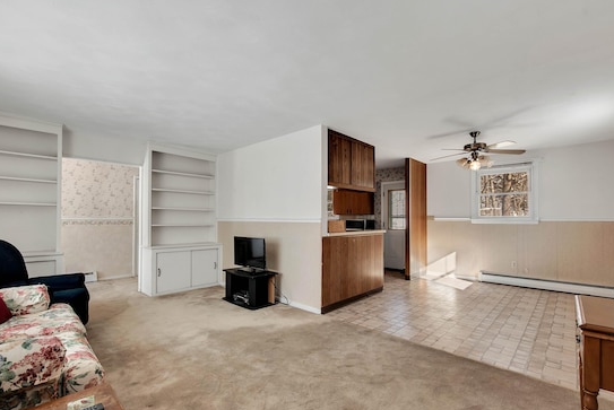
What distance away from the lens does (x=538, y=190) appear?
5.41 meters

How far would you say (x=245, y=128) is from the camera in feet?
13.5

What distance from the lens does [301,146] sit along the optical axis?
4262mm

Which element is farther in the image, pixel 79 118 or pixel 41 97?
pixel 79 118

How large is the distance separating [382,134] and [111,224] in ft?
18.2

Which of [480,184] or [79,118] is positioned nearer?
[79,118]

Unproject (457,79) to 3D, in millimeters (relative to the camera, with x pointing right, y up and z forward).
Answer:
(1318, 1099, 2722)

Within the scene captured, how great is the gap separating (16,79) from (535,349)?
5.32 m

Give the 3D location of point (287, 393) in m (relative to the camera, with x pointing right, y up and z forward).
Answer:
(-0.14, -1.33, 2.08)

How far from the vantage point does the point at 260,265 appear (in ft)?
14.0

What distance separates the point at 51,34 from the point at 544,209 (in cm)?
685

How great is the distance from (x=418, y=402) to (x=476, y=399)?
41cm

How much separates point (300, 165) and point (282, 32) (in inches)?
91.6

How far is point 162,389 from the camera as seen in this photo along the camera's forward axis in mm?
2114

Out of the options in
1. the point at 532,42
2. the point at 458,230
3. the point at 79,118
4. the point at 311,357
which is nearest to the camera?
the point at 532,42

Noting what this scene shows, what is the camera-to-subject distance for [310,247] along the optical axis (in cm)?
407

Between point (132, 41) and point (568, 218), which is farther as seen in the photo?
point (568, 218)

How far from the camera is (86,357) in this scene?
1.73 metres

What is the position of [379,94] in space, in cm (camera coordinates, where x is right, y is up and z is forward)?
(71, 109, 304)

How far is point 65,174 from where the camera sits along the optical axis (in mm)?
5647

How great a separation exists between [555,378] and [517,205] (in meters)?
4.10

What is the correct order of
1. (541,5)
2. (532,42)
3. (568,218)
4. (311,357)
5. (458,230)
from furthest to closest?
(458,230) > (568,218) > (311,357) > (532,42) > (541,5)

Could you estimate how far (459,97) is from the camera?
3118 mm
